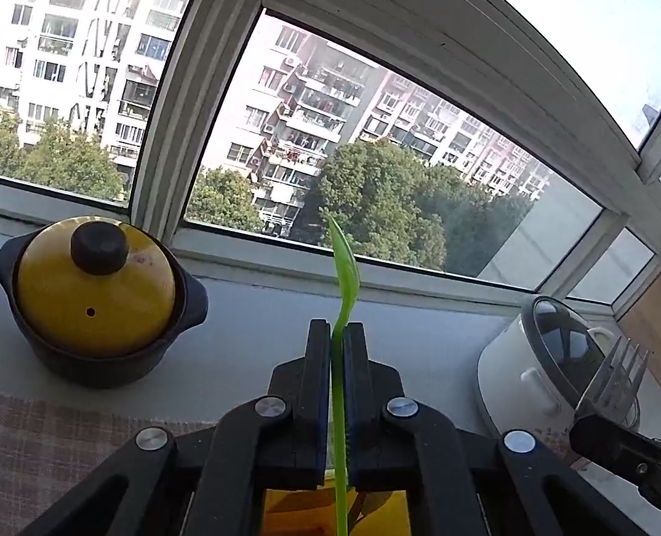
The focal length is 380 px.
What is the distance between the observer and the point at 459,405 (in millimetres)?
493

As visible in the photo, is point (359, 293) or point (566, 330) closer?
point (566, 330)

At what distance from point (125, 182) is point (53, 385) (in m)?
0.26

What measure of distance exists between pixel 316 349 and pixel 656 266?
158.9 centimetres

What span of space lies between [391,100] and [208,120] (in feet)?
0.73

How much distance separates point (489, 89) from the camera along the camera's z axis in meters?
0.38

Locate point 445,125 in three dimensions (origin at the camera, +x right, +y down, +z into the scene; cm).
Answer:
(15.9, -19.3, 47.8)

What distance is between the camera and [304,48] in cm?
35.7

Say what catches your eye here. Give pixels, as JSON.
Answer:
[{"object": "lime-green spoon", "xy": [344, 273]}]

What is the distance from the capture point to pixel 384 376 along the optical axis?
0.10 meters

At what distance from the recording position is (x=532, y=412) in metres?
0.39

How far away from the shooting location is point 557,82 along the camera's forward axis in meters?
0.39

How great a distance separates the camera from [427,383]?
0.51 metres

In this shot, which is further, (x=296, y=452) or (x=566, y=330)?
(x=566, y=330)

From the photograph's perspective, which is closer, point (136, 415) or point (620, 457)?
point (620, 457)

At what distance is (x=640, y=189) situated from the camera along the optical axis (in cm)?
62.5

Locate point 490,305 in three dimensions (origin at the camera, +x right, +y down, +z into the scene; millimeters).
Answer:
(342, 86, 765)

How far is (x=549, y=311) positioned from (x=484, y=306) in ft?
0.85
